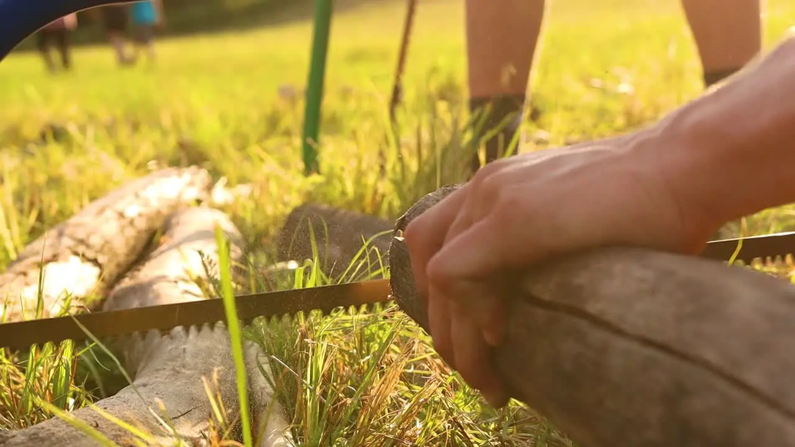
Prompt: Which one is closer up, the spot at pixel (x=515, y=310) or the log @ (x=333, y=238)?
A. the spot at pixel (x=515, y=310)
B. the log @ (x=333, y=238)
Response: A

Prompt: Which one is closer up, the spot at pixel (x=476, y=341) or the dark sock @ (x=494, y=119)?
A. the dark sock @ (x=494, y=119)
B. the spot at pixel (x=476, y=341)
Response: B

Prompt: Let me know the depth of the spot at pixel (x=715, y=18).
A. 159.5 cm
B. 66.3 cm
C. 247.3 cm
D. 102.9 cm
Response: A

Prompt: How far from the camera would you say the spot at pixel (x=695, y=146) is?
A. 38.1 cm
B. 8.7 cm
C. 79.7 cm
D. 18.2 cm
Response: C

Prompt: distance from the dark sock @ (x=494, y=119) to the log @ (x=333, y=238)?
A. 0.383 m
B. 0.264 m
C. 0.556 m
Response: A

